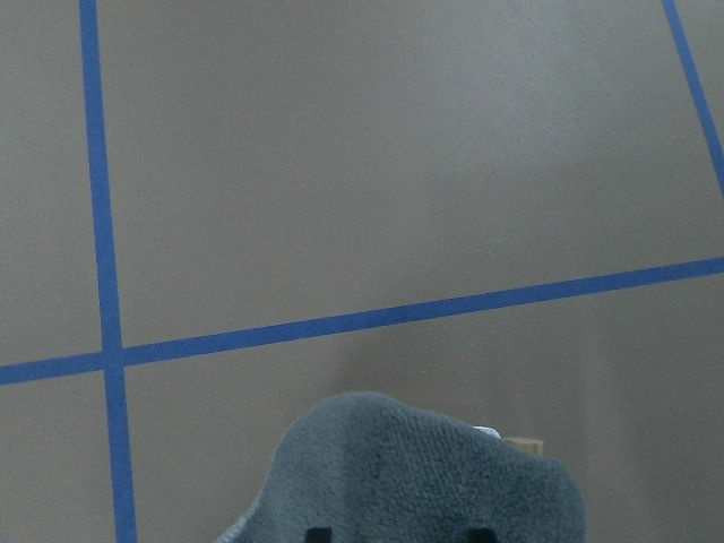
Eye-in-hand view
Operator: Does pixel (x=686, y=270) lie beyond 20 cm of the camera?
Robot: yep
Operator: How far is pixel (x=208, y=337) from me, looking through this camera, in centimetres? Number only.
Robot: 29.4
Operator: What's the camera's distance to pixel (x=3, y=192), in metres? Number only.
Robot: 0.296
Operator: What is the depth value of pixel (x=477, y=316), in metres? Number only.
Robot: 0.316
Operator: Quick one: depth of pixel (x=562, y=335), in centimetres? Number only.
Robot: 32.1
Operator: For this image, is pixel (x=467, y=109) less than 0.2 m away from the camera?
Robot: nope
